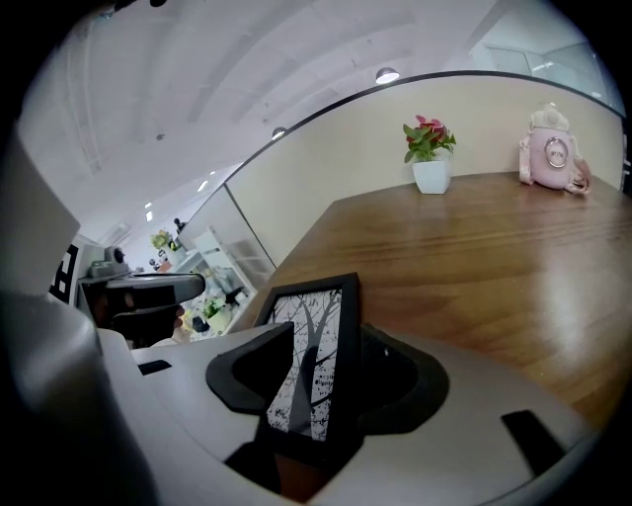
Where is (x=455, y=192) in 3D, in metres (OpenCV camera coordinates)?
(0.258, -0.113, 0.223)

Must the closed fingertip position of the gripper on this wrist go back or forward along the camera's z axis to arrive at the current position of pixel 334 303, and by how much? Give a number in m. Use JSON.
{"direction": "forward", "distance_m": 0.021}

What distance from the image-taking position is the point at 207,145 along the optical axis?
2.833 meters

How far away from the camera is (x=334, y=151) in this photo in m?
0.376

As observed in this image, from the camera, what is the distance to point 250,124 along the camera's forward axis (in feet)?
11.561

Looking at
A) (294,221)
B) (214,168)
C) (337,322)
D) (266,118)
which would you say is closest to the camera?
(337,322)

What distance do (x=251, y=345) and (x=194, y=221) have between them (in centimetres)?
142.4

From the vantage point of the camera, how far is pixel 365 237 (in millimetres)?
220

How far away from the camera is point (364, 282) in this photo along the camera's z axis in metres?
0.152

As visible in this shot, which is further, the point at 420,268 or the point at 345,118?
the point at 345,118

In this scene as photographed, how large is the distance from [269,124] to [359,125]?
5689 millimetres

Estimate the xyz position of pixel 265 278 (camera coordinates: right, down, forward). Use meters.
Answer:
(-0.418, 0.203, 1.009)

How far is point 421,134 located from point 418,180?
8.9 cm

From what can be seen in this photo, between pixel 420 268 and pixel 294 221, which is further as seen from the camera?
pixel 294 221

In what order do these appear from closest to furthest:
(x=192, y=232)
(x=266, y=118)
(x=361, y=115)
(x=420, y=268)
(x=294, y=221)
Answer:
(x=420, y=268)
(x=361, y=115)
(x=294, y=221)
(x=192, y=232)
(x=266, y=118)

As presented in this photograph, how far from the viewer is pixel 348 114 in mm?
301

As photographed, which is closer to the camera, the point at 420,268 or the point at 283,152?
the point at 420,268

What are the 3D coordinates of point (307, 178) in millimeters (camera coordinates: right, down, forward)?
(-53, -233, 455)

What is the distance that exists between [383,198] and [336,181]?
0.168 m

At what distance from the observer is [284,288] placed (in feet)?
0.568

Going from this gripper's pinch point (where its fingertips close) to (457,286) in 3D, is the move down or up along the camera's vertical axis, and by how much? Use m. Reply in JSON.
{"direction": "up", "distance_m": 0.022}

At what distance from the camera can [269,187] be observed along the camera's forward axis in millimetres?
531

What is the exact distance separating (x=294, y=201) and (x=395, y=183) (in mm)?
343

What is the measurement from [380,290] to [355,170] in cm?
36.6

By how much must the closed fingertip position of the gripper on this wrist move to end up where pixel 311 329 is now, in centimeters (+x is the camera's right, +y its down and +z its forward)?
(-0.3, 1.3, 0.7)

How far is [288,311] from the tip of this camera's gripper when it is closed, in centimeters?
4.6

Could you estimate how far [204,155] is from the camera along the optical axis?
2.856 meters
